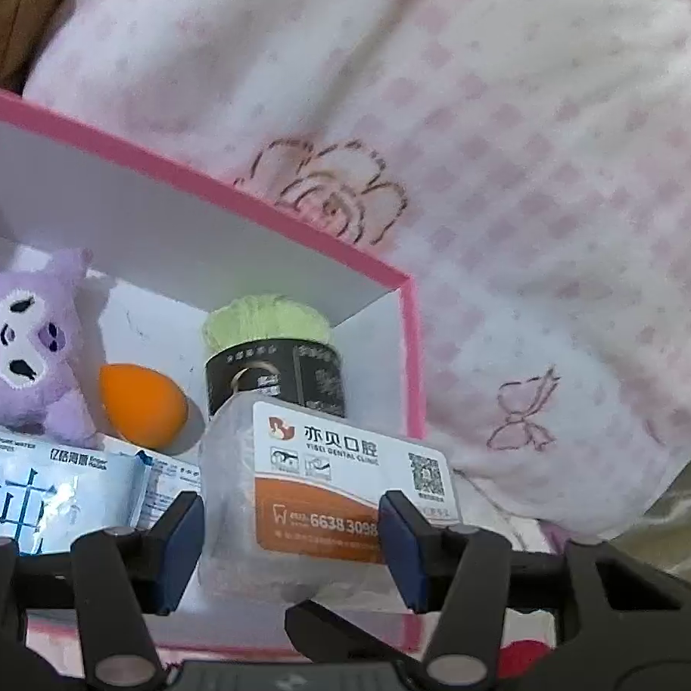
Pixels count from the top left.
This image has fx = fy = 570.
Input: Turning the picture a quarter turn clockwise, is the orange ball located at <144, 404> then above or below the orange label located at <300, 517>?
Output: above
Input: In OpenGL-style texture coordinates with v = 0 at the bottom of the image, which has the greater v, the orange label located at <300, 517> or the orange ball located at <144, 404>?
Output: the orange ball
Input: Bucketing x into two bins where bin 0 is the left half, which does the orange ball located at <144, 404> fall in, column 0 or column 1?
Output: column 0
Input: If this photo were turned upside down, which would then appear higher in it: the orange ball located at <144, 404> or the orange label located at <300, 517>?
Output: the orange label
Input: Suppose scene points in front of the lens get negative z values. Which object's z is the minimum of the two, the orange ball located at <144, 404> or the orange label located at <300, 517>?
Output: the orange ball
